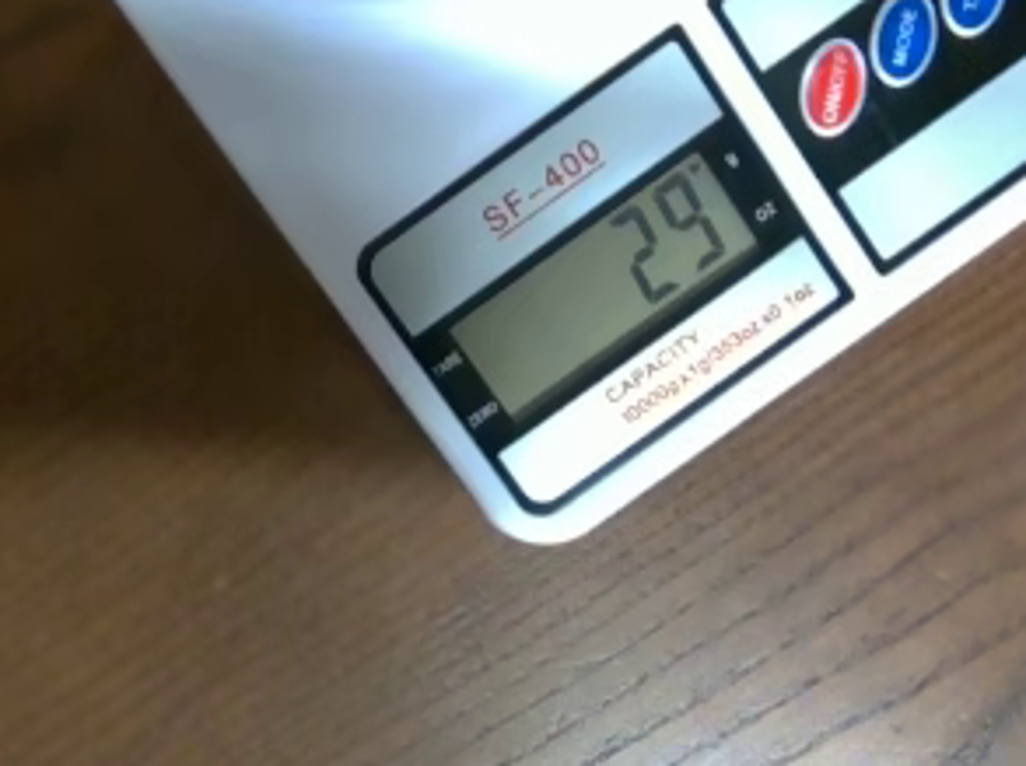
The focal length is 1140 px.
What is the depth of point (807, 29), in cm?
19.0
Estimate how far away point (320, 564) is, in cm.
21.5
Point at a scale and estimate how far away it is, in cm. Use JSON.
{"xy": [635, 106], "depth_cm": 19.0}
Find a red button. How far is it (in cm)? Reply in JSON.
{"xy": [835, 78], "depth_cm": 19.1}
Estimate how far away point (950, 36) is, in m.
0.19
